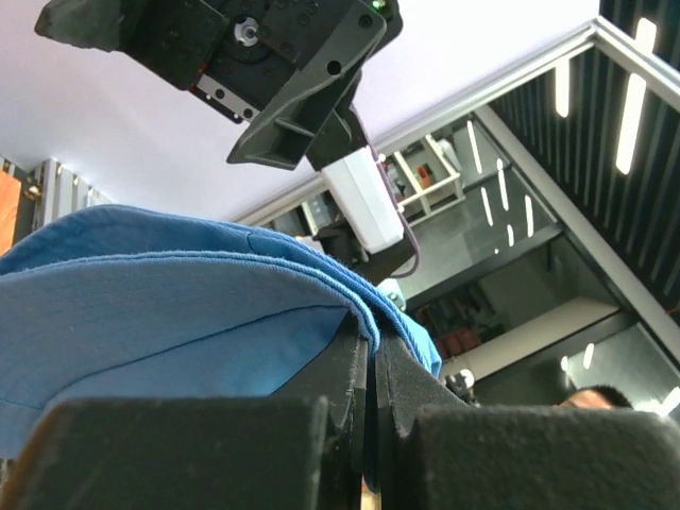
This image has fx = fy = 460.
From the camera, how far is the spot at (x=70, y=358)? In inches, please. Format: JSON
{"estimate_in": 5.8}

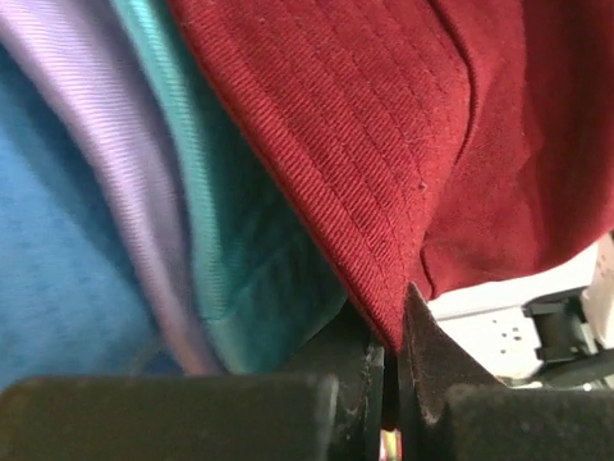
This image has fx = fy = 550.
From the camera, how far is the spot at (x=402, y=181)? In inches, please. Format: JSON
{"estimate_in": 4.2}

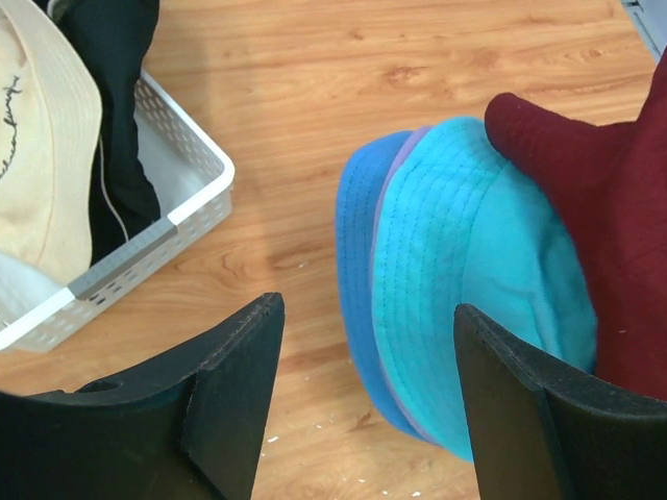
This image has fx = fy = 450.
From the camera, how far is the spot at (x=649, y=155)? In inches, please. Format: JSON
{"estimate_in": 5.3}

